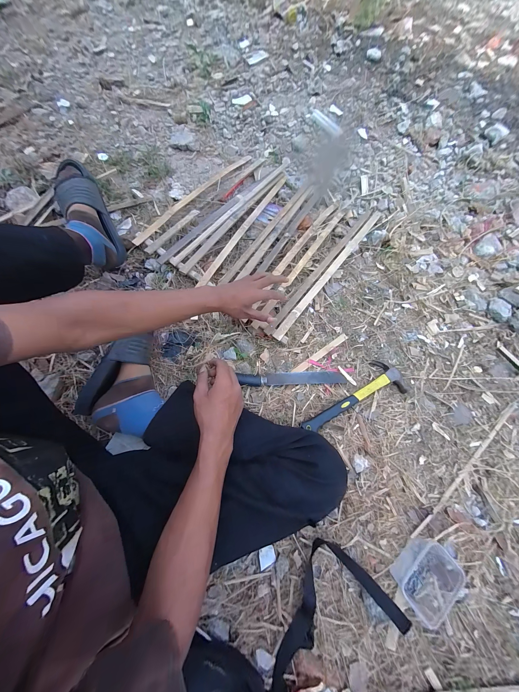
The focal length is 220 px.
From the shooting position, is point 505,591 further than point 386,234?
No

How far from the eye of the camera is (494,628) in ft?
1.271

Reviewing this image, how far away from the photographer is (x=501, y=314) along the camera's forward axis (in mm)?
587

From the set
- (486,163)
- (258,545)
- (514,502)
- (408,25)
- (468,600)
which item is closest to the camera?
(258,545)

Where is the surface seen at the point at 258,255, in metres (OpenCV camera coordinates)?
(-0.003, -0.241, 0.594)

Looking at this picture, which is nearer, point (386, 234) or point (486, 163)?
point (386, 234)

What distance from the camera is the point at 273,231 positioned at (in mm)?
623

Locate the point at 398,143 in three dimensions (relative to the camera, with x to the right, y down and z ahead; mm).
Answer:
(475, -688, 757)

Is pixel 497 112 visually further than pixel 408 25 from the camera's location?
No

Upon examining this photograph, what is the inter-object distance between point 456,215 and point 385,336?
0.489m

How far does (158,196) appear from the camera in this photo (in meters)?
0.682

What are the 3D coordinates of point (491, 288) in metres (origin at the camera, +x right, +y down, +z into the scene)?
(0.639, -0.158, 0.612)

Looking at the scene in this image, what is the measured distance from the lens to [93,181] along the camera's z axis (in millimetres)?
546

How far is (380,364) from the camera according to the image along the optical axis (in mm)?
529

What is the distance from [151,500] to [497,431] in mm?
716

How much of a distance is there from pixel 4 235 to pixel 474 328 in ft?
3.303

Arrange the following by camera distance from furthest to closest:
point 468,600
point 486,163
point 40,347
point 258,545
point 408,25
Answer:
point 408,25 → point 486,163 → point 468,600 → point 258,545 → point 40,347

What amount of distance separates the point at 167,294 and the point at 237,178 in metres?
0.577

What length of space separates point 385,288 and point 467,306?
216mm

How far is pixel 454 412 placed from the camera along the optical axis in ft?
1.643

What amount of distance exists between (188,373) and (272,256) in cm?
37.3

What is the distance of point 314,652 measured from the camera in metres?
0.373

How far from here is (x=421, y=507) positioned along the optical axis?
1.455ft
